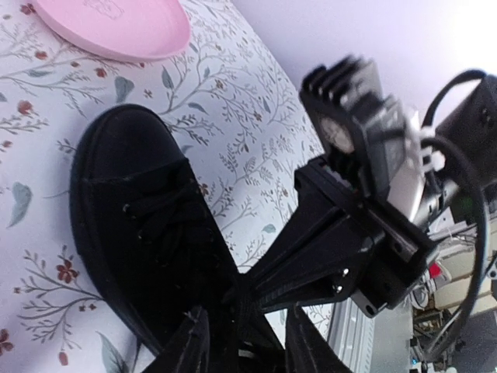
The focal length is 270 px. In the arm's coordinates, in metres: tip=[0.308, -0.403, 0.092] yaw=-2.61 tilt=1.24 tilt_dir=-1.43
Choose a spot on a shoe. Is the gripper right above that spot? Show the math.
Shoe: pixel (152, 249)
Going straight down, the gripper lands at: (170, 321)
Offset right in the picture ≈ -0.019 m
Offset up in the picture ≈ 0.035 m
Picture right, in the arm's axes = (cos(yaw), sin(yaw)) = (cos(-2.61), sin(-2.61)) = (-0.862, -0.507)
Picture up, in the arm's axes = (-sin(yaw), cos(yaw)) = (0.507, -0.862)
Move = offset right * picture right + offset up * picture up = -0.019 * (-0.862, -0.507) + 0.035 * (0.507, -0.862) = (0.034, -0.021) m
Goal = tip + move = (0.308, -0.403) + (0.034, -0.021) = (0.342, -0.424) m
Length of the move = sqrt(0.034^2 + (-0.021)^2) = 0.040 m
Lined up (within 0.02 m)? 0.040 >= 0.02, so no
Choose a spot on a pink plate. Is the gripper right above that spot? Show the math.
Pink plate: pixel (121, 30)
Going straight down, the gripper lands at: (170, 321)
Offset right in the picture ≈ -0.098 m
Offset up in the picture ≈ 0.239 m
Picture right, in the arm's axes = (cos(yaw), sin(yaw)) = (cos(-2.61), sin(-2.61)) = (-0.862, -0.507)
Picture up, in the arm's axes = (-sin(yaw), cos(yaw)) = (0.507, -0.862)
Move = offset right * picture right + offset up * picture up = -0.098 * (-0.862, -0.507) + 0.239 * (0.507, -0.862) = (0.206, -0.156) m
Goal = tip + move = (0.308, -0.403) + (0.206, -0.156) = (0.514, -0.559) m
Length of the move = sqrt(0.206^2 + (-0.156)^2) = 0.258 m
Lined up (within 0.02 m)? 0.258 >= 0.02, so no
